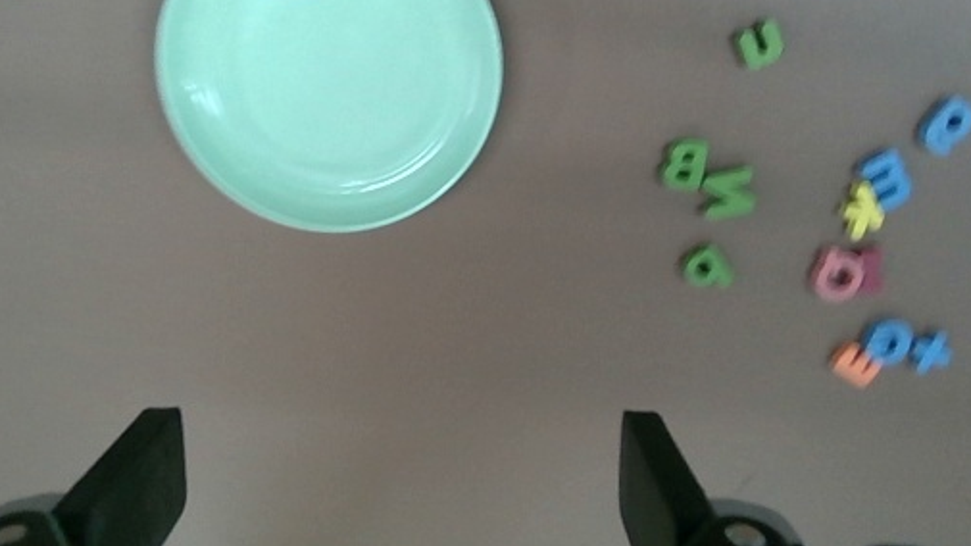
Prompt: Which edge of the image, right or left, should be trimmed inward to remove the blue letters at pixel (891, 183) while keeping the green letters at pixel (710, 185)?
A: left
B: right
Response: B

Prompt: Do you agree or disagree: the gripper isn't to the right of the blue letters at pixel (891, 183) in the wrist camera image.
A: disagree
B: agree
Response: B

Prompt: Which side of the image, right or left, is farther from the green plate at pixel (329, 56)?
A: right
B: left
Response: A

